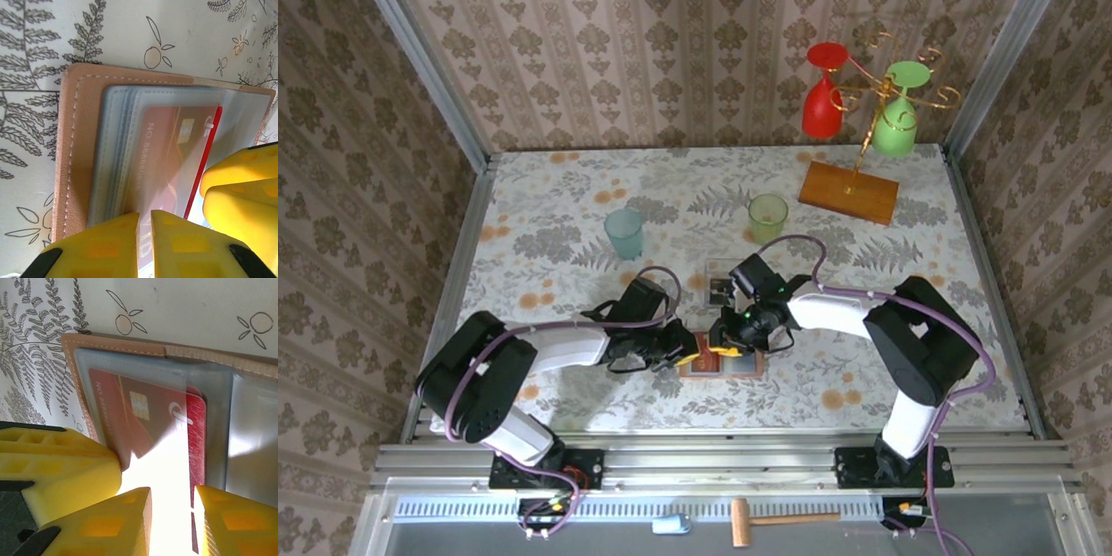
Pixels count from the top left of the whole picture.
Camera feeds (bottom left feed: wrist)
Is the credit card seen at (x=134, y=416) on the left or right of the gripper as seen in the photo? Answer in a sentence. For the credit card seen at (x=134, y=416), it's left.
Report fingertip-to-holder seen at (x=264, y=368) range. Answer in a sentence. I'd put it at 2.3 inches.
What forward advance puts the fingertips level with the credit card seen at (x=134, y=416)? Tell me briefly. Still 0.7 inches.
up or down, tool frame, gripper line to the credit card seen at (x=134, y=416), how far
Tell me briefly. Estimate: 1.0 inches up.
